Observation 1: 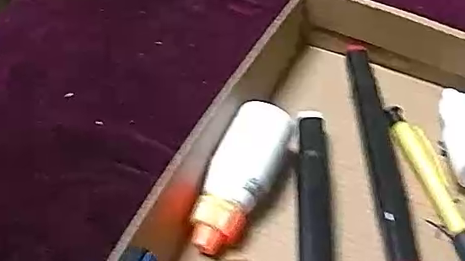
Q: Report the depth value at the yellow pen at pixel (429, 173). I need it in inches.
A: 9.4 in
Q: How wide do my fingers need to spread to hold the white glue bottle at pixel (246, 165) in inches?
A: 1.1 in
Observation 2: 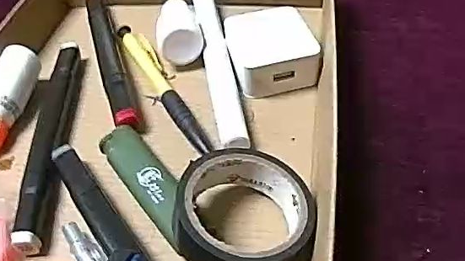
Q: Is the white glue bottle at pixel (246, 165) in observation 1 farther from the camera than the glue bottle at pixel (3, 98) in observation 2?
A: nope
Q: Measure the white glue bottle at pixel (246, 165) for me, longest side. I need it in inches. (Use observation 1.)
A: 2.8 in
